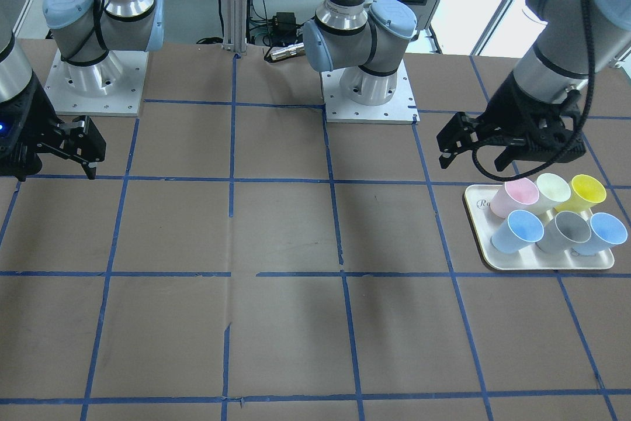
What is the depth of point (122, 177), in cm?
95.7
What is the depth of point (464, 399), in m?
0.75
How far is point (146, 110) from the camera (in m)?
1.06
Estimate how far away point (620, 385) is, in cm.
77.4
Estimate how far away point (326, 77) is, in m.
1.14
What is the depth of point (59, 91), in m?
1.07
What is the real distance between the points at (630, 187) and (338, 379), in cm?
88.5
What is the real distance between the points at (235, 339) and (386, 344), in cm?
29.6
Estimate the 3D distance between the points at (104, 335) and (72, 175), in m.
0.39
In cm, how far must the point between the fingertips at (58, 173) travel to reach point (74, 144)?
7.5
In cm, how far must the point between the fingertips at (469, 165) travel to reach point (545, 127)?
16.6
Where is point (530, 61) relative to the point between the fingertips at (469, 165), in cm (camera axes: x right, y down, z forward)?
-2.4, -9.4, -18.3
